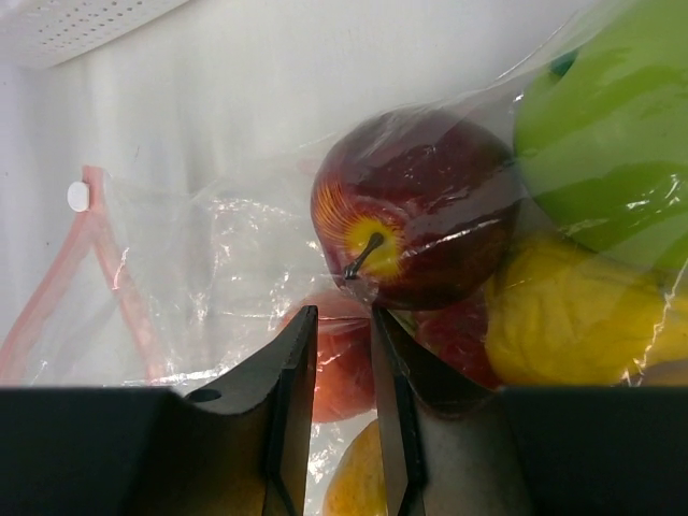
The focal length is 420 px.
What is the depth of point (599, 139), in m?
0.12
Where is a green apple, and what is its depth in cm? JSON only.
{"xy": [600, 133], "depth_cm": 12.2}
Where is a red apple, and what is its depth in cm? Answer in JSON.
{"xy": [416, 190], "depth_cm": 13.3}
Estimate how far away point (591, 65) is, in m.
0.12
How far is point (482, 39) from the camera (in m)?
0.20
